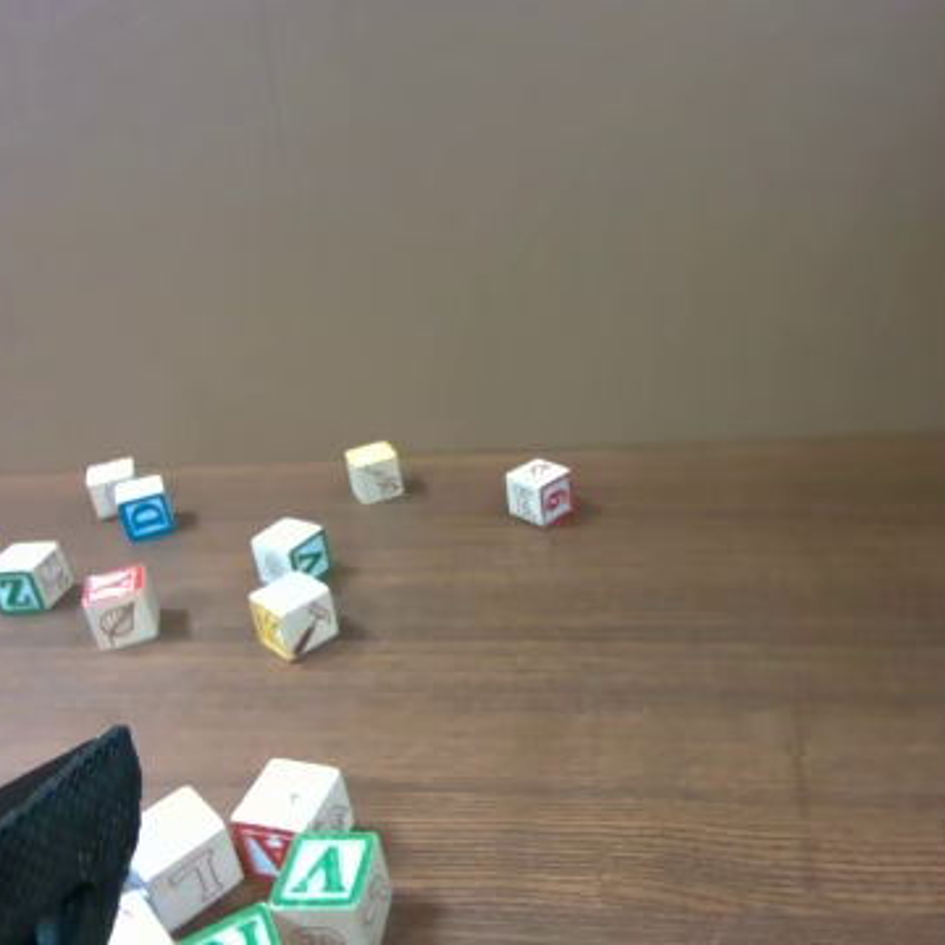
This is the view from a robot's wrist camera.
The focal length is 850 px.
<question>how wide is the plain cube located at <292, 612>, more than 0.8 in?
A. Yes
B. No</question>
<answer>A</answer>
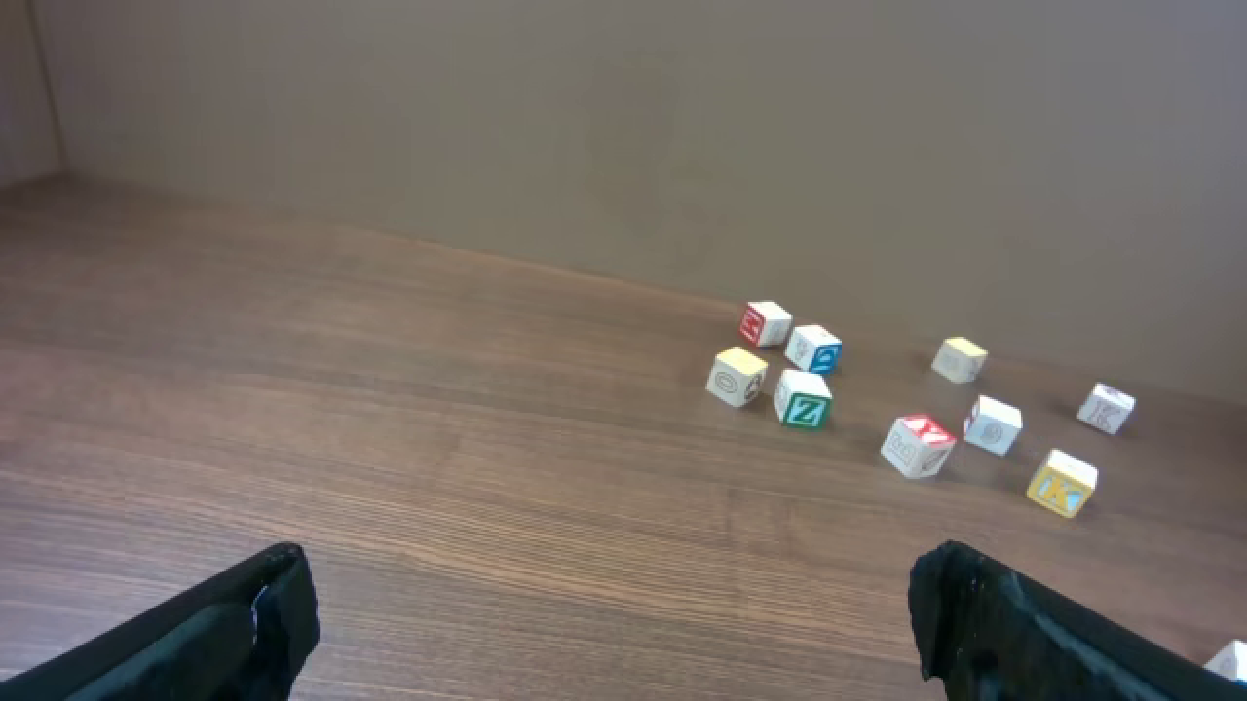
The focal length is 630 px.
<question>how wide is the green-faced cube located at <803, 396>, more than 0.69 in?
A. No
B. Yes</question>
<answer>B</answer>
